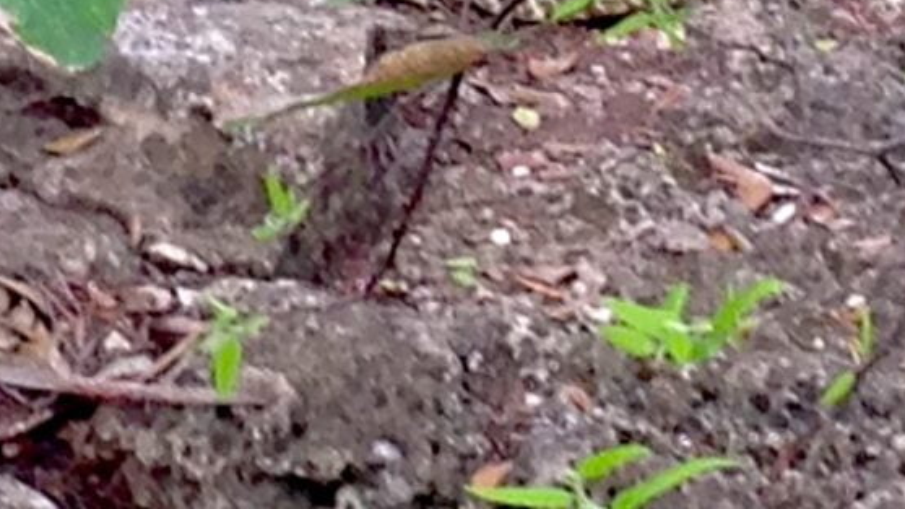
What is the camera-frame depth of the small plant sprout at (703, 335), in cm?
243.1
